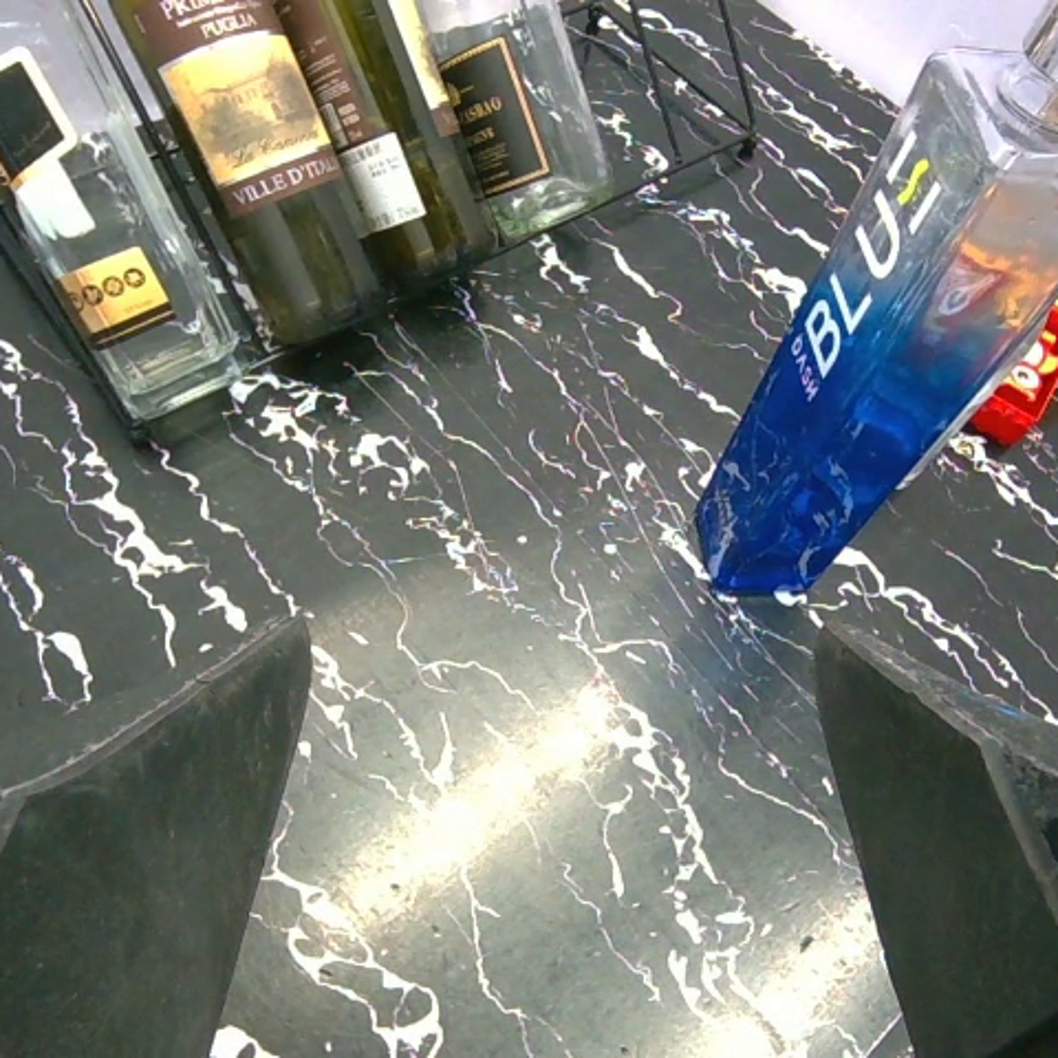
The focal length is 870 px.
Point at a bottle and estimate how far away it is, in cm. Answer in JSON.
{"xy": [1001, 181], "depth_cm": 24.9}
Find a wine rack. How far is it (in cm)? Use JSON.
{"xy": [611, 31], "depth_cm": 73.9}
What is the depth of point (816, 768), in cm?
43.4
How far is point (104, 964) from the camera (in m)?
0.074
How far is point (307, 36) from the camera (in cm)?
45.4
